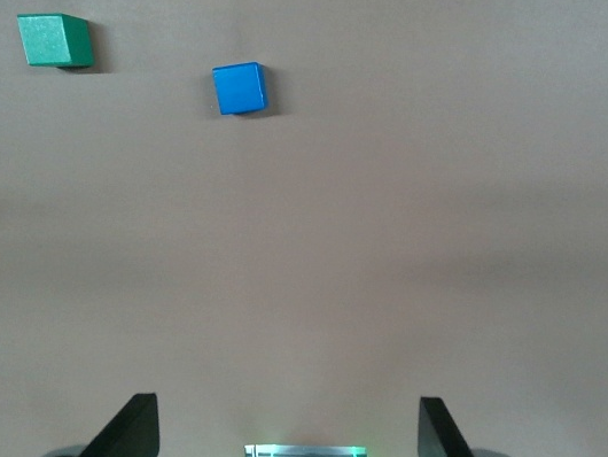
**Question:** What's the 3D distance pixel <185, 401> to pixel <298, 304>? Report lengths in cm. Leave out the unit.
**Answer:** 24.5

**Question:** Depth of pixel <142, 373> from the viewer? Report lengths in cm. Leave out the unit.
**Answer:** 66.8

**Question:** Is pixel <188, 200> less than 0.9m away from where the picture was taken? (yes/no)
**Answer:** yes

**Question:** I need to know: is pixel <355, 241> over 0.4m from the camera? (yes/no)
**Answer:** yes

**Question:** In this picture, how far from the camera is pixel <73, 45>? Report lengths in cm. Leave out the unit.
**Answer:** 49.5

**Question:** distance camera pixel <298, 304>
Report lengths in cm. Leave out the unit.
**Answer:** 62.0

